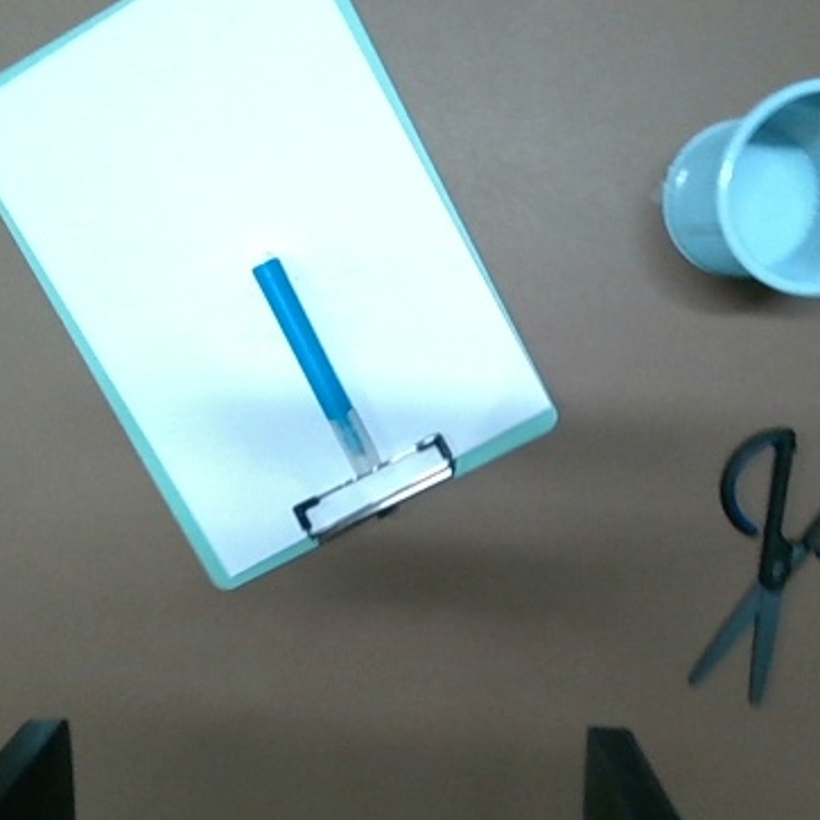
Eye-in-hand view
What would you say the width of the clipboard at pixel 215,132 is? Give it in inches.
8.7
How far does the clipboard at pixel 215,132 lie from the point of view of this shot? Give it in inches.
18.4
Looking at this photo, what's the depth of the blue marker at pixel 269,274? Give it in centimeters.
46.7
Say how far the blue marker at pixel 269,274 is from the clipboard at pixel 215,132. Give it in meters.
0.082
